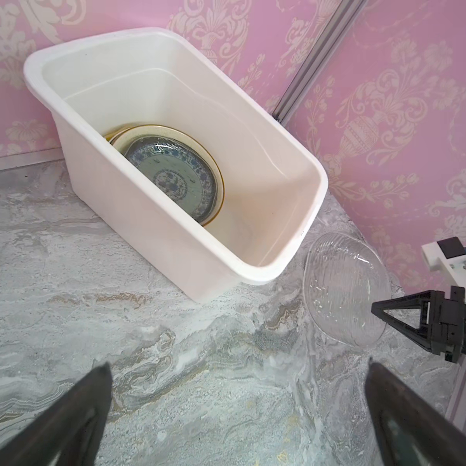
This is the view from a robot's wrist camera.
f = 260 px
- What's the distance between the gripper's fingertips and the wider cream plate at [151, 132]?
(A) 34 in
(B) 16 in
(C) 153 in
(D) 72 in
- B
- What's the distance between the gripper's fingertips and the blue-patterned plate at [171, 178]?
(A) 14 in
(B) 7 in
- A
